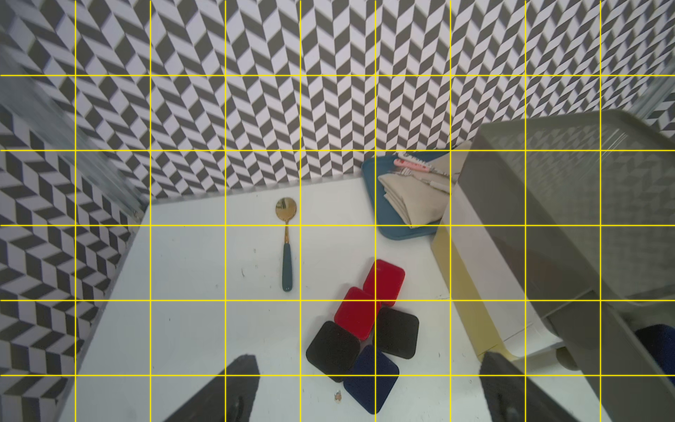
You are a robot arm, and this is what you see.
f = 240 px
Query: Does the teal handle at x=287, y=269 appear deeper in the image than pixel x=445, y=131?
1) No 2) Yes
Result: 1)
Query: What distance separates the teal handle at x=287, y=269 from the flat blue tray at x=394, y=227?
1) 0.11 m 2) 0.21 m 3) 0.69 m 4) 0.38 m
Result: 2)
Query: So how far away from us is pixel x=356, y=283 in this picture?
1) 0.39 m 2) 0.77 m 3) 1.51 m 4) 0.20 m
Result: 1)
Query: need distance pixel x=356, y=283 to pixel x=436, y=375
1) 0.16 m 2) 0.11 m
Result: 1)
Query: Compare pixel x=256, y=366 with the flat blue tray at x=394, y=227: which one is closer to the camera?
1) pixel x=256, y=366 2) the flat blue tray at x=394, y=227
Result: 1)
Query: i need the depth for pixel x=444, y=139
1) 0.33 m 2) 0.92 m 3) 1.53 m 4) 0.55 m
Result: 4)
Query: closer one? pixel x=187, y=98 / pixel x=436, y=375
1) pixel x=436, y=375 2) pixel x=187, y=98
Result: 1)
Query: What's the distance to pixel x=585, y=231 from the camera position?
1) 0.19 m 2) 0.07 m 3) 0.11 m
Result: 1)
